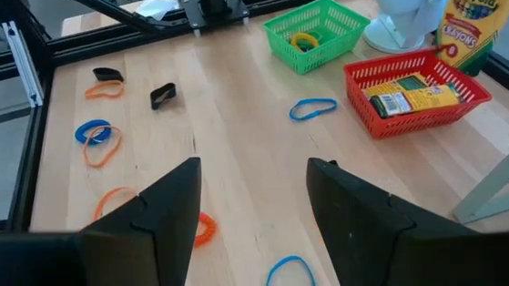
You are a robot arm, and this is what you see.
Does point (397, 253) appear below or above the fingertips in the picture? Below
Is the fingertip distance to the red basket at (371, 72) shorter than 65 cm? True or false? True
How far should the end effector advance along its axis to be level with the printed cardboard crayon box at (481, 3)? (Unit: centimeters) 26.1 cm
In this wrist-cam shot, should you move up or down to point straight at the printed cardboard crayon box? Up
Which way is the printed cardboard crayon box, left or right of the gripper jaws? Right
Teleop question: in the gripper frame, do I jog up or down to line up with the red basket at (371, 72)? Down
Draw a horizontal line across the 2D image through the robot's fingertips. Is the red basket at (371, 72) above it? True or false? True
